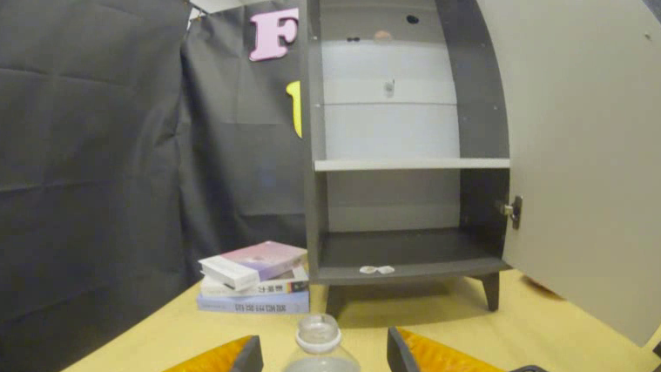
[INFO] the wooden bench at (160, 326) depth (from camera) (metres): 0.43
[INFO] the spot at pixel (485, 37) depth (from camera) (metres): 0.44
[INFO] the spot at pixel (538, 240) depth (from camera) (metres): 0.33
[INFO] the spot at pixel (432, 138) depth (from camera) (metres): 0.72
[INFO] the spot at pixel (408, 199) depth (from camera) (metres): 0.70
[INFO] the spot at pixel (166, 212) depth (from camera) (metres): 1.00
